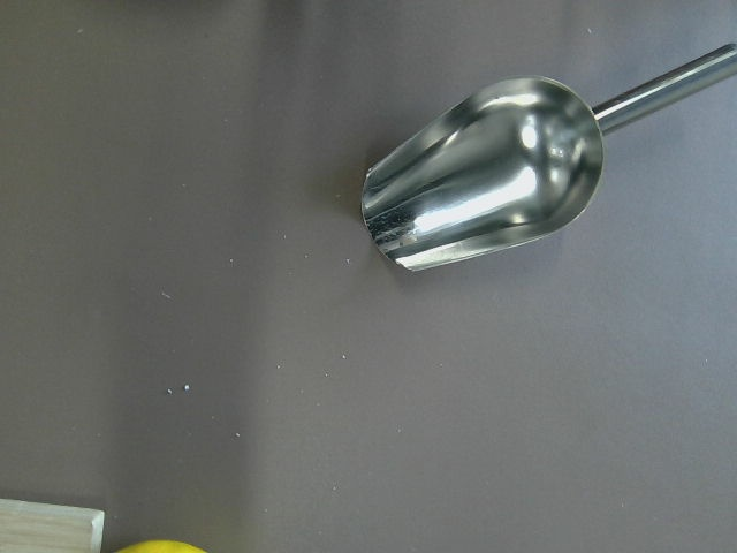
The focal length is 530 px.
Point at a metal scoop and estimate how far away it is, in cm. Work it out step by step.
Location: (502, 169)
Endpoints: (522, 77), (586, 205)
Span in the image = sqrt((586 - 522)^2 + (205 - 77)^2) = 143 px
Physical span: about 8.8 cm
Distance from the camera = focal length * physical span / span in the image = 530 * 8.8 / 143 = 32.6 cm
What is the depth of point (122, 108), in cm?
33.8
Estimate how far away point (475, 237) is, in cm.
34.0
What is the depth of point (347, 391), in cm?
35.2
